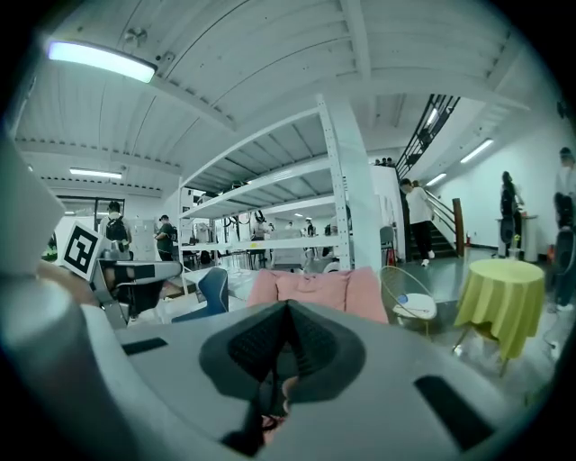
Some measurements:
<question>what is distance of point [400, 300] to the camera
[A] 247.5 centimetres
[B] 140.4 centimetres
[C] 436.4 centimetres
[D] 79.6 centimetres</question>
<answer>[D]</answer>
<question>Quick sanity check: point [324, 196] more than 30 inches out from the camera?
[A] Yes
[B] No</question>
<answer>[A]</answer>
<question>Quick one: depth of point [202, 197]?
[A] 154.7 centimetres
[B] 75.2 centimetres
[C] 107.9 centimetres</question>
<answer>[A]</answer>
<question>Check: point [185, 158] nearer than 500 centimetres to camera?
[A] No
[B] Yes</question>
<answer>[B]</answer>
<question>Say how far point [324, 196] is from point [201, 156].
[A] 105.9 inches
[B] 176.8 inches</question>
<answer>[A]</answer>
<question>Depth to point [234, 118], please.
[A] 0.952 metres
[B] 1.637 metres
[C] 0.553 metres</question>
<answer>[B]</answer>
